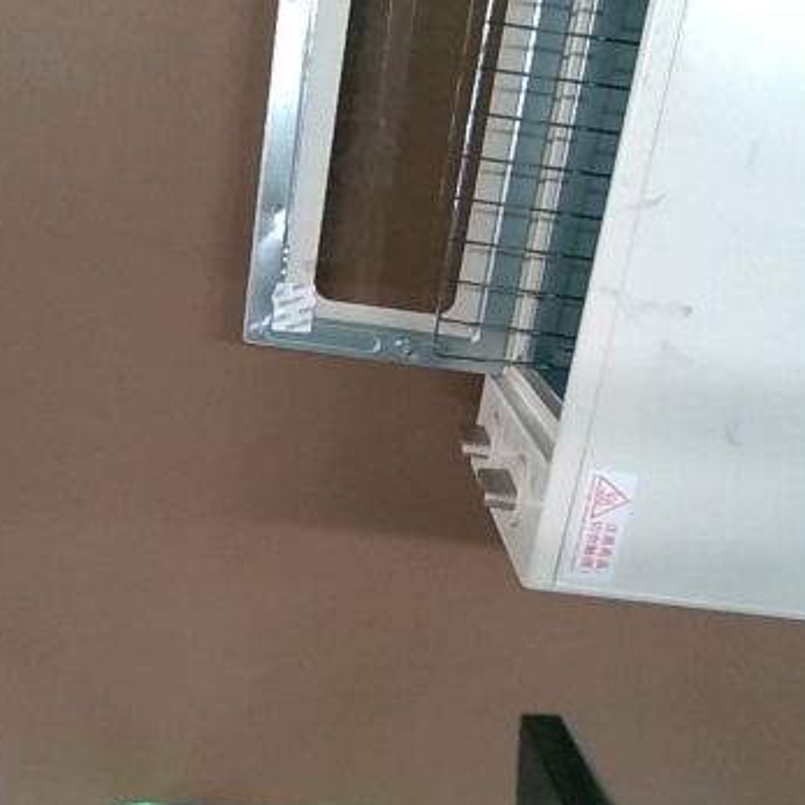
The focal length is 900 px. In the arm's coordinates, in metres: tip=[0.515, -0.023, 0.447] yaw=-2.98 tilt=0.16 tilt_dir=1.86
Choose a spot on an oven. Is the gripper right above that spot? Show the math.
Oven: pixel (671, 144)
Going straight down, the gripper lands at: (301, 305)
Gap right in the image ≈ 0.155 m
Gap up in the image ≈ 0.093 m
Image right, in the arm's axes = (cos(yaw), sin(yaw)) = (cos(-2.98), sin(-2.98)) = (-0.987, -0.161)
Image up, in the arm's axes = (-sin(yaw), cos(yaw)) = (0.161, -0.987)
Move = gap right × image right + gap up × image up = 0.155 × (-0.987, -0.161) + 0.093 × (0.161, -0.987) = (-0.138, -0.117) m
Target = tip + move = (0.515, -0.023) + (-0.138, -0.117) = (0.377, -0.140) m
Distance to move = √((-0.138)² + (-0.117)²) = 0.181 m
Lined up (within 0.02 m)? 0.181 ≥ 0.02, so no
